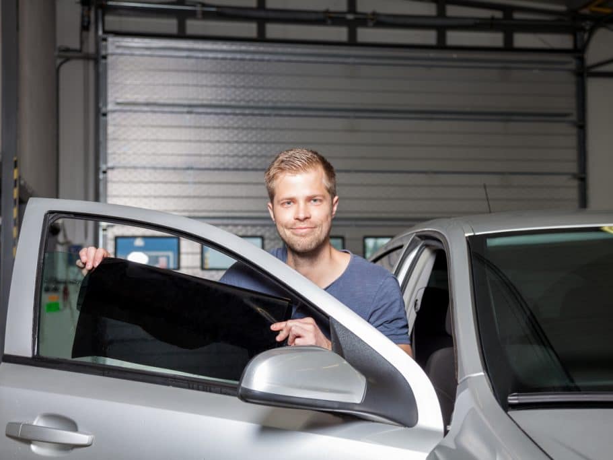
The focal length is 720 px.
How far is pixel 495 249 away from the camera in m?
2.08

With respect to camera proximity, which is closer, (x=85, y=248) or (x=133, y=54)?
(x=85, y=248)

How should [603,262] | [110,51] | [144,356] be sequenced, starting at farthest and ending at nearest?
[110,51]
[603,262]
[144,356]

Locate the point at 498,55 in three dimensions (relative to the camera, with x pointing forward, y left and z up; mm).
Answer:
(10921, -2915, 2649)

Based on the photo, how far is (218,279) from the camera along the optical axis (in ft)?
6.47

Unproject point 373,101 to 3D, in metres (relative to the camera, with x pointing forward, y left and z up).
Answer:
(10.61, -0.99, 1.90)

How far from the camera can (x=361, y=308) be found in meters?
2.03

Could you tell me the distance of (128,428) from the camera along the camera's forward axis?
1621 mm

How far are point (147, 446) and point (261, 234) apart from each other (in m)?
8.66

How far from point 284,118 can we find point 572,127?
4.51 meters

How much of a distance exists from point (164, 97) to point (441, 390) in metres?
8.15

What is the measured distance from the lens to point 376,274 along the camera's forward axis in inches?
82.7

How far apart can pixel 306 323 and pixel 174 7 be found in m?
9.18

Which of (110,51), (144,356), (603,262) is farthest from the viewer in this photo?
(110,51)

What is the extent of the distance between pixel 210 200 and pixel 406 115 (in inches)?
124

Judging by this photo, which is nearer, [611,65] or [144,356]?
[144,356]

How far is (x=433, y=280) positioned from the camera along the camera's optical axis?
3.26m

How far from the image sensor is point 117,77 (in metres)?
9.95

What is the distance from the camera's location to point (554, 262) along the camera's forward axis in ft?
6.95

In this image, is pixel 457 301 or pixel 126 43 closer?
pixel 457 301

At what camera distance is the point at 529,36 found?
11.2m

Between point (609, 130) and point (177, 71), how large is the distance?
22.2 feet

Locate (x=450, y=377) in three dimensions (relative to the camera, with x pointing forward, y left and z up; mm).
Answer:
(2693, -540, -552)
